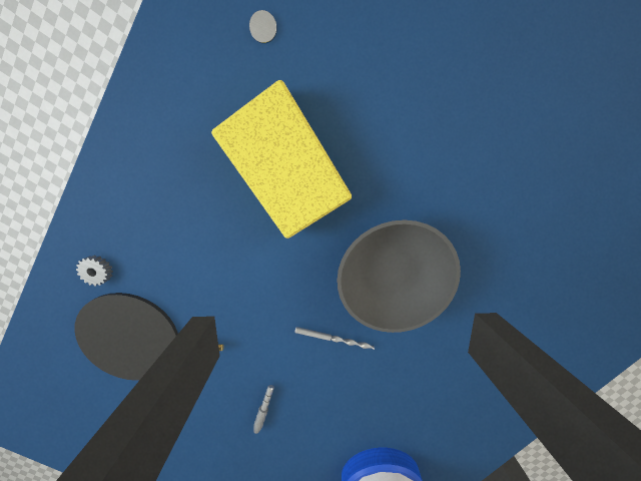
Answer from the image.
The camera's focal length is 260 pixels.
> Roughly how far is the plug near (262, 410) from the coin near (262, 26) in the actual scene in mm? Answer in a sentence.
The real-world distance between the plug near (262, 410) and the coin near (262, 26) is approximately 329 mm.
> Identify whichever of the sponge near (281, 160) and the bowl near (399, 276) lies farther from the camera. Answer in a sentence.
In this photo, of the sponge near (281, 160) and the bowl near (399, 276), the more distant one is the bowl.
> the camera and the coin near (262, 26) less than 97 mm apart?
No.
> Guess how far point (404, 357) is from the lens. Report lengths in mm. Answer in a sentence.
From where the picture was taken, point (404, 357) is about 253 mm away.
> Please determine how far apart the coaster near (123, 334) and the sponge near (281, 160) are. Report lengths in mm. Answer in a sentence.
Between the coaster near (123, 334) and the sponge near (281, 160), the distance is 222 mm.
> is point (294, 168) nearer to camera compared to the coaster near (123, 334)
Yes.
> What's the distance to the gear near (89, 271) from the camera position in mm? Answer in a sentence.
The gear near (89, 271) lies at roughly 223 mm from the camera.
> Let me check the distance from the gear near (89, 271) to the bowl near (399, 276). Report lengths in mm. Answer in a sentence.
The straight-line distance between the gear near (89, 271) and the bowl near (399, 276) is 267 mm.
